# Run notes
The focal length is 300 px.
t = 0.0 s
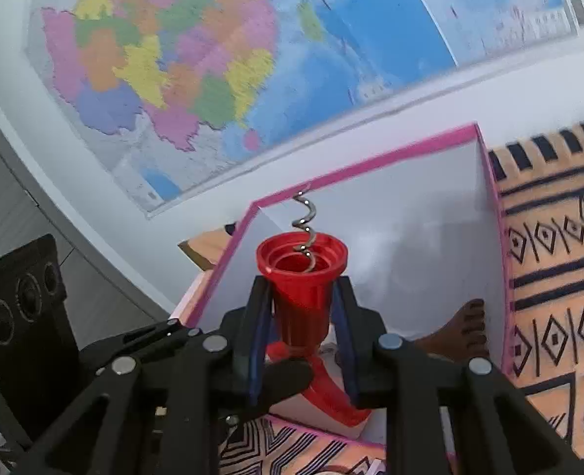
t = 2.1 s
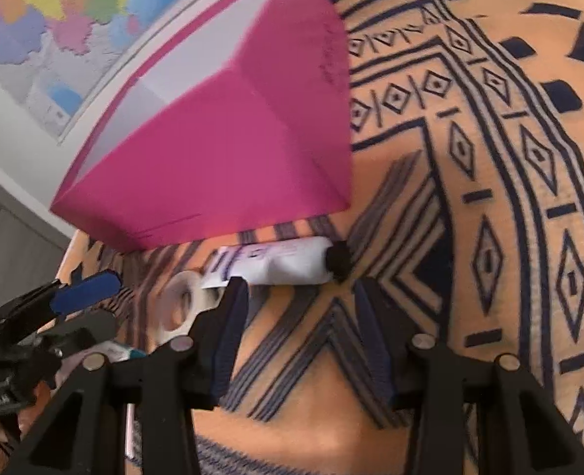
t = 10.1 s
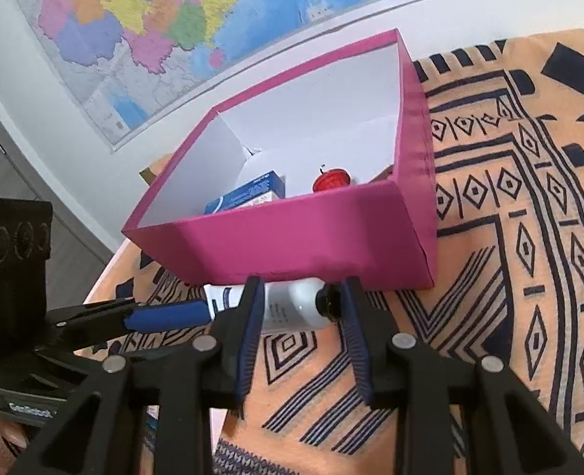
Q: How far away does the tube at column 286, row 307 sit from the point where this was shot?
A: 133 mm
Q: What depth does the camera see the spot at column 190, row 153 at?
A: 383 mm
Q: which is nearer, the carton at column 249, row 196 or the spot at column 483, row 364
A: the spot at column 483, row 364
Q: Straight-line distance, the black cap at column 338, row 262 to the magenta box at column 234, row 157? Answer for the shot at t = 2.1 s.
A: 71 mm
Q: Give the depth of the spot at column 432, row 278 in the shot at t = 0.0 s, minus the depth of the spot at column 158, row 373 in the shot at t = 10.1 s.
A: 200 mm
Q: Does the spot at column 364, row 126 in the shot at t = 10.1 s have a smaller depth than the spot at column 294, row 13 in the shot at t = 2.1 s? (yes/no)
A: no
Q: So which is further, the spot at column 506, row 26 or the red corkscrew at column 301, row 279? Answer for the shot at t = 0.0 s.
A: the spot at column 506, row 26
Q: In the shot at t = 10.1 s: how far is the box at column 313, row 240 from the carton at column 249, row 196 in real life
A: 177 mm
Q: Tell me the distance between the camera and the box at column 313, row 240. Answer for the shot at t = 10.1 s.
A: 188 mm
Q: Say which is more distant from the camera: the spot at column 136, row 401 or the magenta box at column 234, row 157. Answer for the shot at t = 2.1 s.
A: the magenta box at column 234, row 157
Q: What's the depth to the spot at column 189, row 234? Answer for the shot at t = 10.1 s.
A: 232 mm
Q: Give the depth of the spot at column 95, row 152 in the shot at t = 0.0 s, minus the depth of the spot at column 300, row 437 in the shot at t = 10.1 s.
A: 476 mm
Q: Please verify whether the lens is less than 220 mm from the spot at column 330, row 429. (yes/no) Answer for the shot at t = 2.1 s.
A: yes
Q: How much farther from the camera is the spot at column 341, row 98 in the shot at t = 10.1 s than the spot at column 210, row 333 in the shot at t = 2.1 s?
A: 261 mm
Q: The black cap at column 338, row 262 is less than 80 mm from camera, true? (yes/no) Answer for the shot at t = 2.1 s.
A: no
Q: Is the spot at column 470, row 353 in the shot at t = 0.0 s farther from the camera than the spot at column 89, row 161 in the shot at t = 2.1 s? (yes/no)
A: no
